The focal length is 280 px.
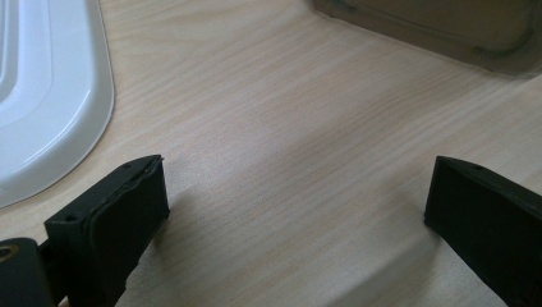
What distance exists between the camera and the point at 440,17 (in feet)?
0.466

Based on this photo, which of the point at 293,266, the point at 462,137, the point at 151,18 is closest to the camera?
the point at 293,266

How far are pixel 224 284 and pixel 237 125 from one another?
6.1 centimetres

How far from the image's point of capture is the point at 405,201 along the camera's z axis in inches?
4.10

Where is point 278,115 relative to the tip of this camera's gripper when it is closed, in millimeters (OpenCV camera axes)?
(-7, -24, 7)

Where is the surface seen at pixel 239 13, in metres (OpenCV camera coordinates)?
(-0.017, -0.075, 0.148)

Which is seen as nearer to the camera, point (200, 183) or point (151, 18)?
point (200, 183)

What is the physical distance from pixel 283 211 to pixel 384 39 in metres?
0.103

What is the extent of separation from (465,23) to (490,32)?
12 mm

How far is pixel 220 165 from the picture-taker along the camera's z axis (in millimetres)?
110

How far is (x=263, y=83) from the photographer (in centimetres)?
12.8

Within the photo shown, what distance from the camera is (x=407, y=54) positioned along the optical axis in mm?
136

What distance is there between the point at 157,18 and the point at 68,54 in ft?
0.153

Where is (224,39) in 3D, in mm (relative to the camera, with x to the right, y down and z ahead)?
(-24, -58, 140)

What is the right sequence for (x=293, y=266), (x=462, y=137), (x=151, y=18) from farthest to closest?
(x=151, y=18) > (x=462, y=137) > (x=293, y=266)

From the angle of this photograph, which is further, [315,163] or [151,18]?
[151,18]

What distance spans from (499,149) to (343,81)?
7.0cm

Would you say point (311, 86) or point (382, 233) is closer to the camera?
point (382, 233)

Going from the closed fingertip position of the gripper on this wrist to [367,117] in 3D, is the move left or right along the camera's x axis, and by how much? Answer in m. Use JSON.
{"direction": "right", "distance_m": 0.032}

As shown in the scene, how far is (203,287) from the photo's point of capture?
92 millimetres

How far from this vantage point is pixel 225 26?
0.144 m

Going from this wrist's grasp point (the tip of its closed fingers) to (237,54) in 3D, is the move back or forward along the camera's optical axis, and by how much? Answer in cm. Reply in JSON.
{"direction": "forward", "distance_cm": 2.2}

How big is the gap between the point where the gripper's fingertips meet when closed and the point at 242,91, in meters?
0.044

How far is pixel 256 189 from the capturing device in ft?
0.348

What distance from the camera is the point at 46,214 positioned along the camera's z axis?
4.03 inches

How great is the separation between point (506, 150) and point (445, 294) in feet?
0.217

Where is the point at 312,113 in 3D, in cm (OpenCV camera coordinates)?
(1.8, -1.8, 12.1)
